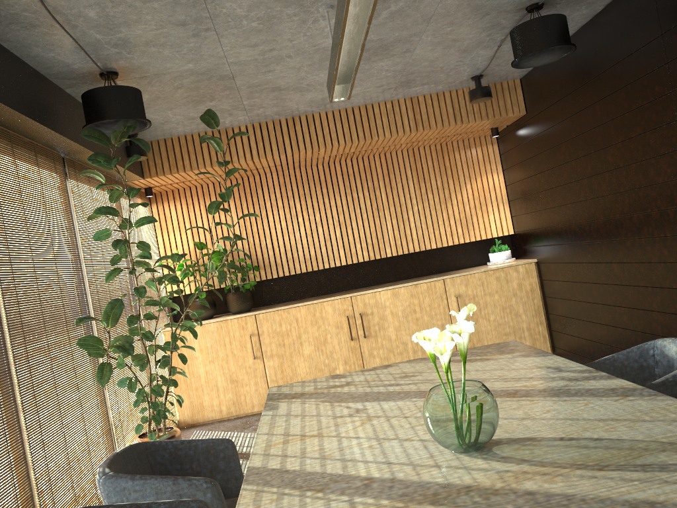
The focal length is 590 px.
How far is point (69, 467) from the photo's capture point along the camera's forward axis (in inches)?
164

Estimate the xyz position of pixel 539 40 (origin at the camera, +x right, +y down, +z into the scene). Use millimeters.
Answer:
(1577, -1681, 4608)

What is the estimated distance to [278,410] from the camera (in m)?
3.47

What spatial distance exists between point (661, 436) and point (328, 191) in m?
6.55

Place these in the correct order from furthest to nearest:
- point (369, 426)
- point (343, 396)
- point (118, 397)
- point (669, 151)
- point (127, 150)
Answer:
point (127, 150) → point (118, 397) → point (669, 151) → point (343, 396) → point (369, 426)

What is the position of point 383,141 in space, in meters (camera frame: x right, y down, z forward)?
(0.56, -1.39, 7.21)

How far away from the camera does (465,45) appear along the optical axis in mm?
5505

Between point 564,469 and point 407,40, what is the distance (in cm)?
405

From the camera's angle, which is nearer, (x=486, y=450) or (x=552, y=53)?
(x=486, y=450)

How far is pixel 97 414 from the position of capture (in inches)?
191

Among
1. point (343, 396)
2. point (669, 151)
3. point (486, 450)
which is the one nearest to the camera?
point (486, 450)

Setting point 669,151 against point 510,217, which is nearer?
point 669,151

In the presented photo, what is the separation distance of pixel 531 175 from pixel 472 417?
225 inches

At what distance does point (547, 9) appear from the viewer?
4.95 m

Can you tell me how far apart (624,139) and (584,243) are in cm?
141

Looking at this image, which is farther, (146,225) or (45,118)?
(146,225)

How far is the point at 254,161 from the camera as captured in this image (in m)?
6.96

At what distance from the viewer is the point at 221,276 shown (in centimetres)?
546

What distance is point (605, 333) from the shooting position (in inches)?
242

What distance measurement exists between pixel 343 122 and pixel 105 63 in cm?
317

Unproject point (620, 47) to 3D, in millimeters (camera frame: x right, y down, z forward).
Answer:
(2407, -1764, 5006)

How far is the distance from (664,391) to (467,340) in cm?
136

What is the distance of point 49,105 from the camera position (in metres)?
4.40
